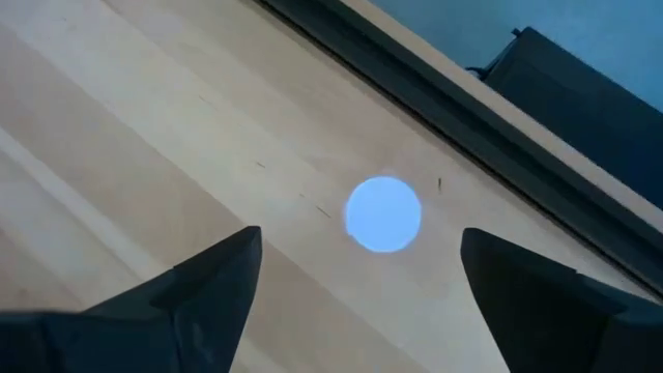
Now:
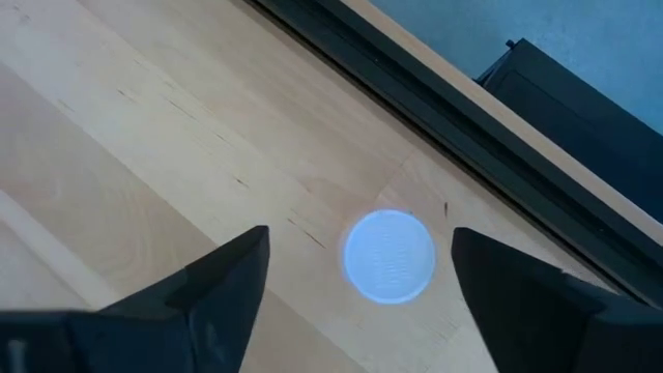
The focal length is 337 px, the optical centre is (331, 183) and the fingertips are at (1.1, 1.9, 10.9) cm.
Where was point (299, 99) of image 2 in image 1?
[307, 89]
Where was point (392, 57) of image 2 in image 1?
[390, 51]
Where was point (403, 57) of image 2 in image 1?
[400, 51]
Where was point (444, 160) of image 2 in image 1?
[438, 140]
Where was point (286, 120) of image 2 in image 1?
[295, 108]
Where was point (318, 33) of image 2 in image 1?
[322, 30]
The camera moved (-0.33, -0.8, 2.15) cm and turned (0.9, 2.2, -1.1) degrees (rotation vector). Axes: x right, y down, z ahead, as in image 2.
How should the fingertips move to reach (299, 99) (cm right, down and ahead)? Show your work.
In image 1: (307, 89)
Lens distortion: small
Corrected for the turn = (307, 89) rotated by (-0.9, -2.2, 1.1) degrees = (296, 94)
Shift in y = 94 − 99 = -5 px, too small to triangulate
Estimated depth ≈ 16.1 cm
Right of the camera = (x − centre x) × depth ÷ focal length = (299 − 331) × 16.1 ÷ 337 = -1.5 cm
Down from the camera = (y − centre y) × depth ÷ focal length = (99 − 183) × 16.1 ÷ 337 = -4.0 cm
From the fingertips = (right, down, depth) − fingertips = (-1.5, -4.0, 16.1) − (1.1, 1.9, 10.9) = (-2.6, -5.9, 5.2) cm
Is that point where the fingertips would close? no
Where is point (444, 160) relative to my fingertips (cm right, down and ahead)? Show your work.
In image 1: (438, 140)
Lens distortion: small
Corrected for the turn = (438, 140) rotated by (-0.9, -2.2, 1.1) degrees = (424, 148)
Shift in x = 424 − 444 = -20 px
Pixels from centre = 424 − 331 = 93 px
Depth = (focal length × move right − pixels from centre × move ahead) ÷ shift = (337 × (-0.33) − 93 × 2.15) ÷ (-20) = (-111.21 − 199.95) ÷ (-20) = -311.16 ÷ (-20) = 15.6 cm
Right of the camera = (x − centre x) × depth ÷ focal length = (444 − 331) × 15.6 ÷ 337 = 5.2 cm
Down from the camera = (y − centre y) × depth ÷ focal length = (160 − 183) × 15.6 ÷ 337 = -1.1 cm
From the fingertips = (right, down, depth) − fingertips = (5.2, -1.1, 15.6) − (1.1, 1.9, 10.9) = (4.1, -3.0, 4.7) cm
Is that point where the fingertips would close? no
